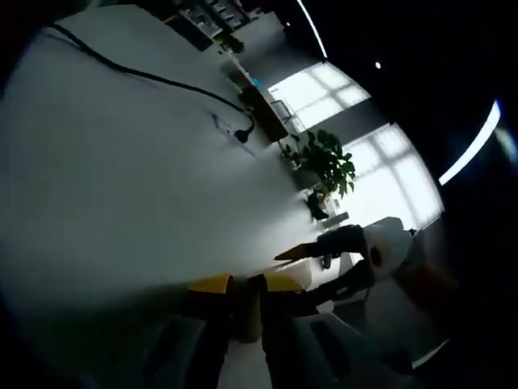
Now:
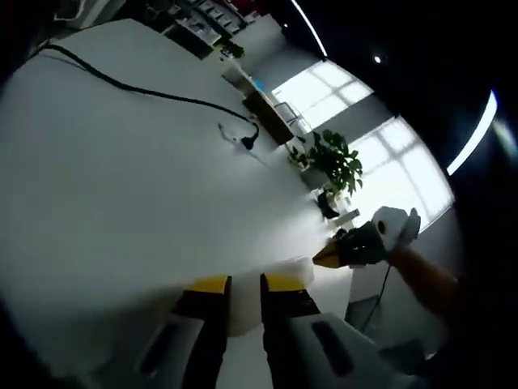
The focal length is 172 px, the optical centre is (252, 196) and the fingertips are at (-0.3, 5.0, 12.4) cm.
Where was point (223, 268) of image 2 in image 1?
[218, 267]
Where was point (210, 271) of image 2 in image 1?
[205, 269]
